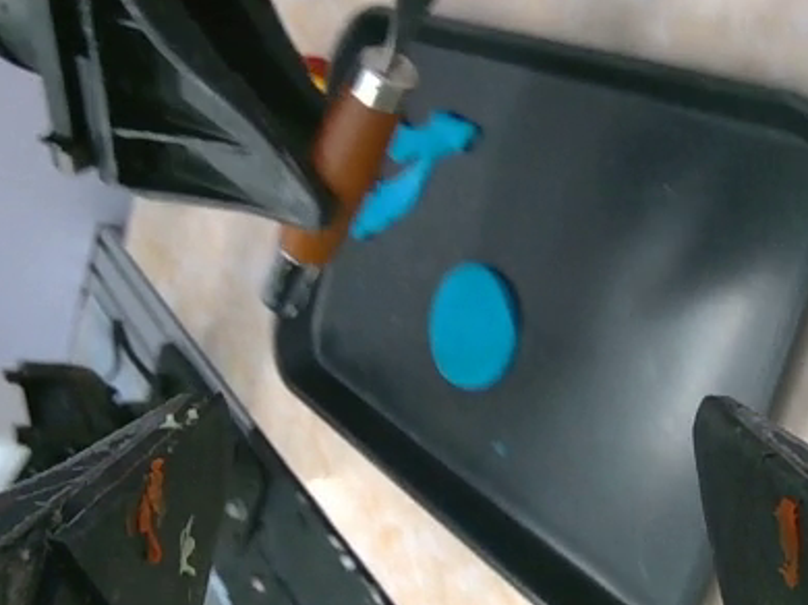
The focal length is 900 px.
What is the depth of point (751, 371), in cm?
35.4
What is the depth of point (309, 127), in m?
0.313
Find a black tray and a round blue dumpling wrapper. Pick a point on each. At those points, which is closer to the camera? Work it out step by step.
Black tray: pixel (643, 191), depth ≈ 39.8 cm
Round blue dumpling wrapper: pixel (471, 326), depth ≈ 47.1 cm
Comparison: 39.8 < 47.1
Closer to the camera: black tray
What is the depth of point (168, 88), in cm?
29.8
